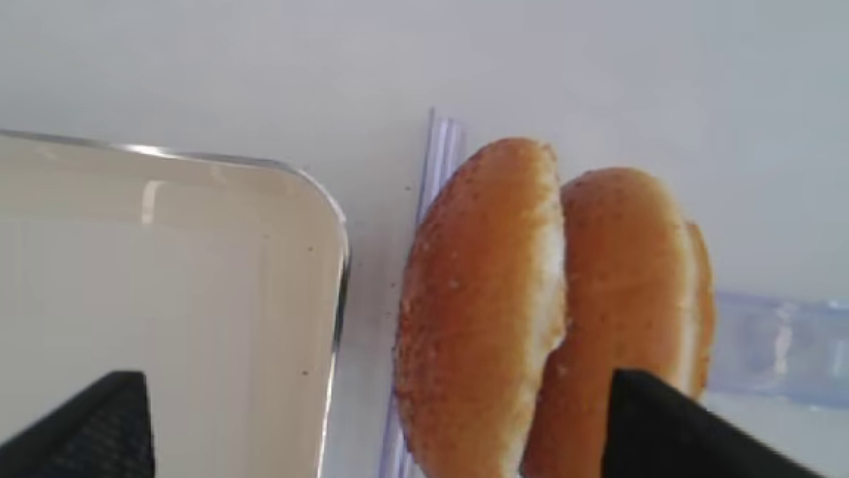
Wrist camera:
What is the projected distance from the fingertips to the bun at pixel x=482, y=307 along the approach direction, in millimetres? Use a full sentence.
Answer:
Ignoring sideways offset, the bun at pixel x=482, y=307 is ahead of the fingertips along the tool axis by 31 millimetres.
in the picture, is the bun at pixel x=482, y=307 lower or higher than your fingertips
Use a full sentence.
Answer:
The bun at pixel x=482, y=307 is higher in the picture.
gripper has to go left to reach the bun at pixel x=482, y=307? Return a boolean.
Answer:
false
